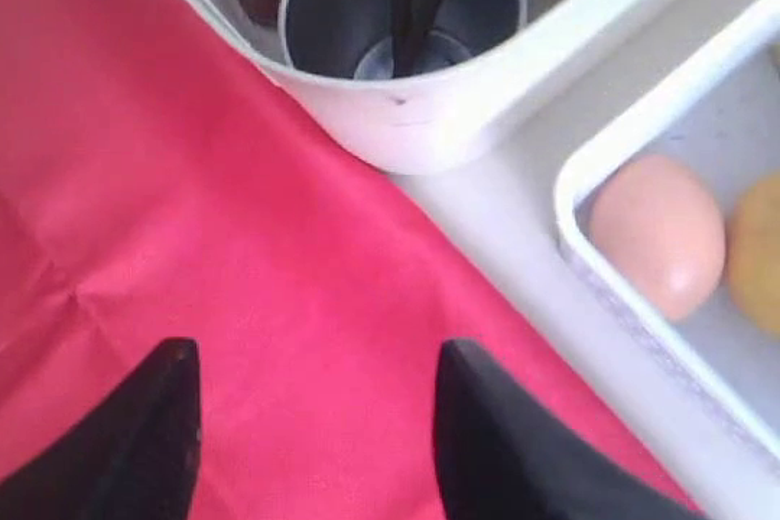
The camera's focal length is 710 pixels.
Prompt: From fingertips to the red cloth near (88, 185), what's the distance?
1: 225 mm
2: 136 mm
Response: 1: 225 mm

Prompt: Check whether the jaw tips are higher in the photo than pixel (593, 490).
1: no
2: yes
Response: 2: yes

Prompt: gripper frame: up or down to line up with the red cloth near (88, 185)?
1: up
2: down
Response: 2: down

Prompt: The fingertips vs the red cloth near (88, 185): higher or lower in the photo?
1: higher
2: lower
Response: 2: lower

